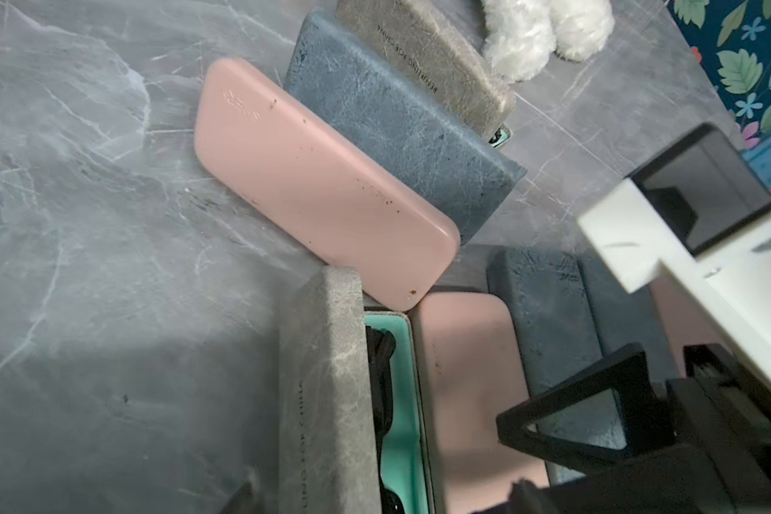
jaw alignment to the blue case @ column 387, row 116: left 0.01 m, up 0.06 m
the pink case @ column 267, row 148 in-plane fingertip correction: left 0.07 m, up 0.05 m
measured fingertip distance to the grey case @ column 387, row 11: 0.30 m
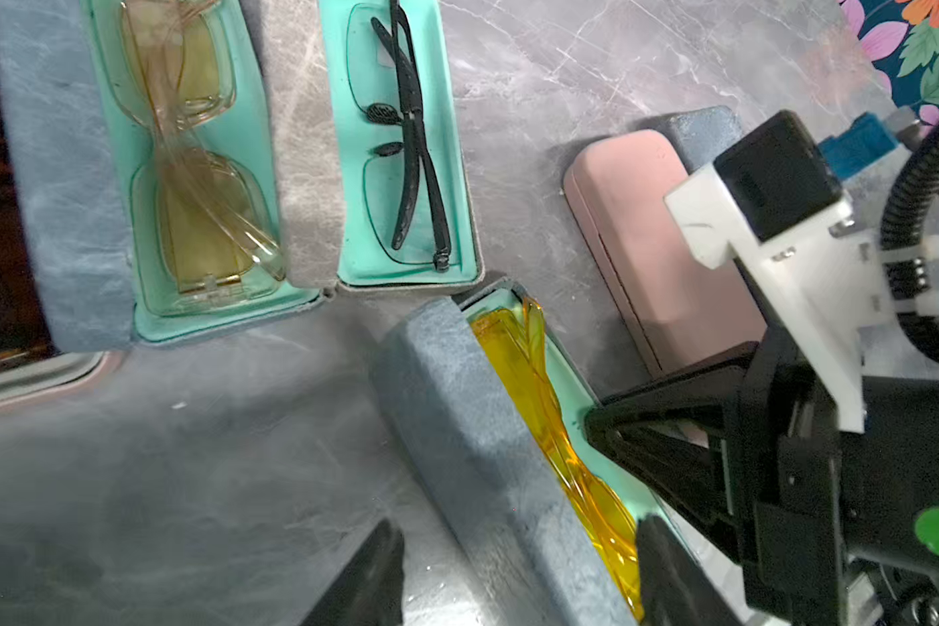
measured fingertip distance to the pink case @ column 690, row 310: 0.17 m
